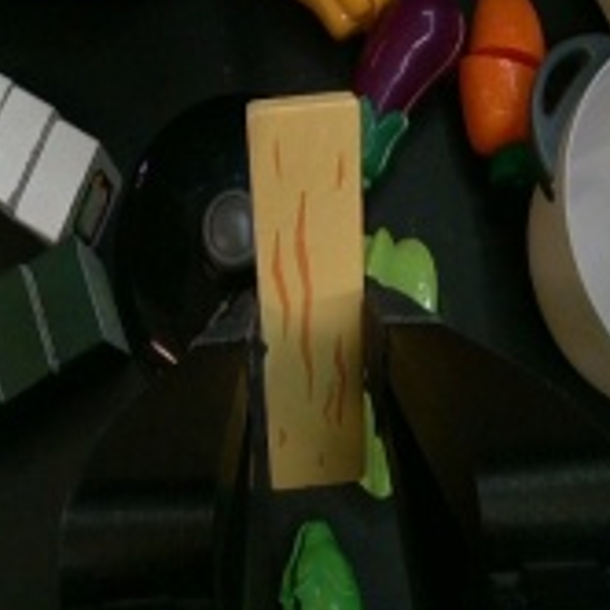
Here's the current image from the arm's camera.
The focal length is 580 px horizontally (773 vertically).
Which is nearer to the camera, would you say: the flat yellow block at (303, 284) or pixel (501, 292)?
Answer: The flat yellow block at (303, 284)
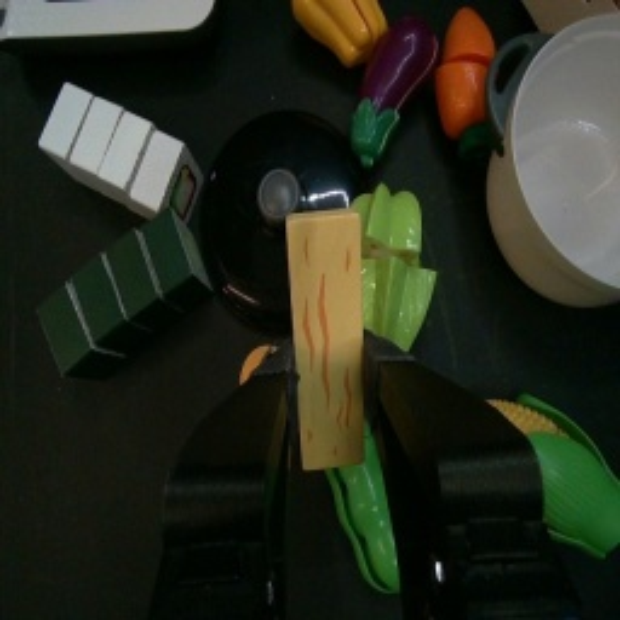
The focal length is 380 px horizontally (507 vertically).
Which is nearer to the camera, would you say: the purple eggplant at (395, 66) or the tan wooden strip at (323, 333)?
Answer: The tan wooden strip
